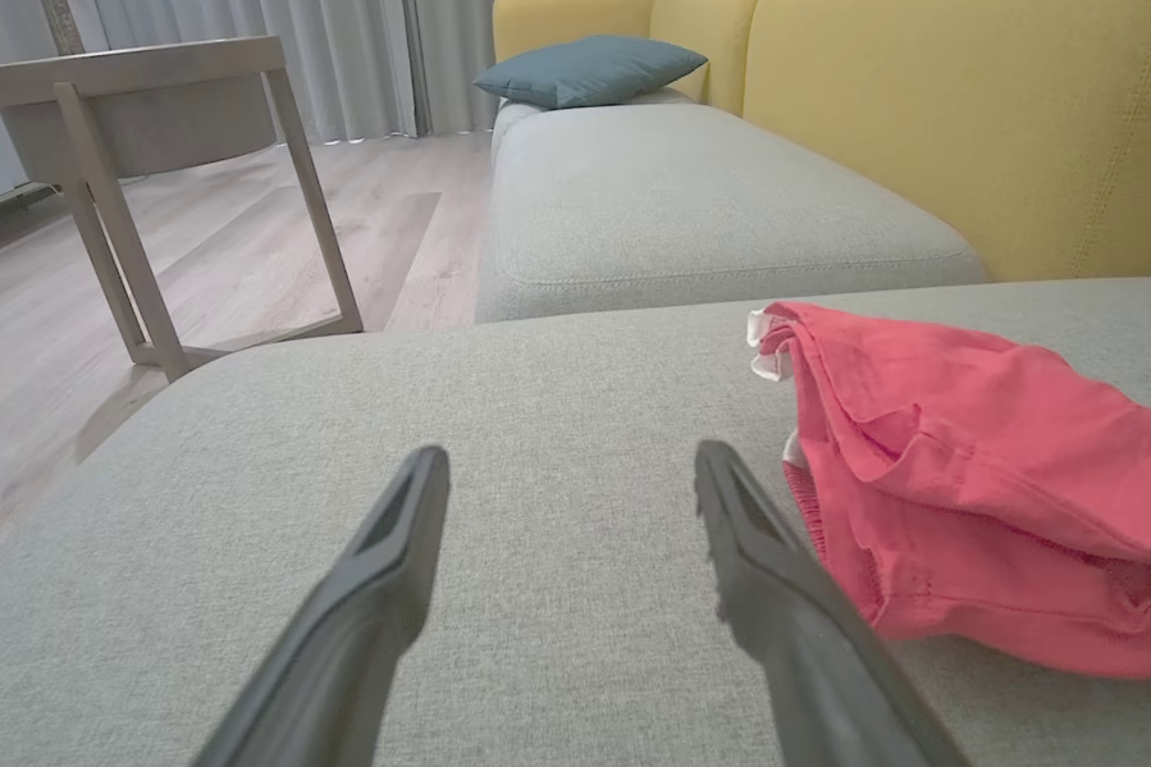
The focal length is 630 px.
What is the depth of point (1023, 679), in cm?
20.6
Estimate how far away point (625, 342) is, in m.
0.43
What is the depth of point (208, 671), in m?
0.23
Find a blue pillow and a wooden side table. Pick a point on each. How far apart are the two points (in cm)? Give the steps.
Blue pillow: pixel (588, 67), depth ≈ 159.3 cm
Wooden side table: pixel (122, 88), depth ≈ 76.5 cm
Gap in the image plane ≈ 77.6 cm
Depth gap = 159.3 - 76.5 = 82.8 cm
Distance = √(gap in the image plane² + depth gap²) = √(77.6² + 82.8²) = 113.5 cm
